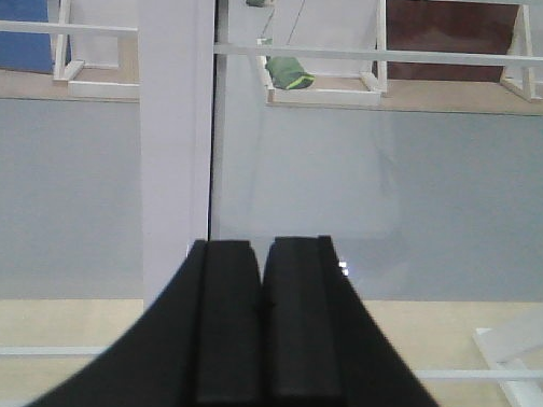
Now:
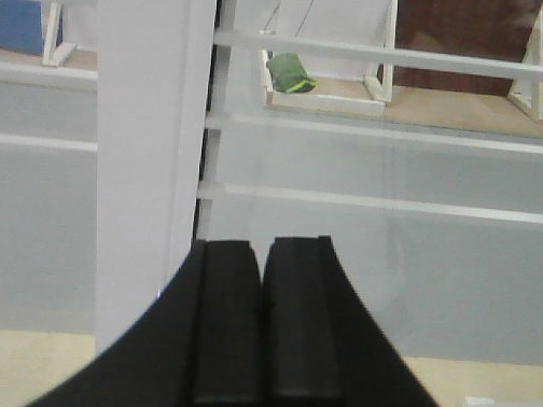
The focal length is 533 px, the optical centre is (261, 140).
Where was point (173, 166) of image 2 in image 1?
[192, 23]
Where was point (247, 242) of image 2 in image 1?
on the gripper
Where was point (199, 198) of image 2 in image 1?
[215, 55]
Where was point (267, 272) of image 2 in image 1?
on the gripper
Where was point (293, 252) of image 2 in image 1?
on the gripper
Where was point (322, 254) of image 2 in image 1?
on the gripper
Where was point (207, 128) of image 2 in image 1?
out of view
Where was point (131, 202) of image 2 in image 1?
[160, 60]
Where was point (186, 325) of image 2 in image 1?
on the gripper
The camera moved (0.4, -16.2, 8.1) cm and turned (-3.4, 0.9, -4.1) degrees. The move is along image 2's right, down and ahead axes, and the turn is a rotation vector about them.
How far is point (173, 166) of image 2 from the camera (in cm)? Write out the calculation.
Match in image 1: (192, 23)
Lens distortion: small
Without the rotation = (192, 23) rotated by (3.4, -0.9, 4.1) degrees = (192, -16)
Shift in y = -16 - 166 = -182 px
Pixels from centre = -16 - 140 = -156 px
Depth = (focal length · move down - pixels from centre · move ahead) / shift = (533 · (-16.2) - (-156) · 8.1) / (-182) = (-8634.6 - (-1263.6)) / (-182) = -7371 / (-182) = 40.5 cm
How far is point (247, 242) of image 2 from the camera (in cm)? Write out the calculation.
Match in image 1: it moves with the camera, so can't triangulate
Depth by eye ≈ 11.6 cm
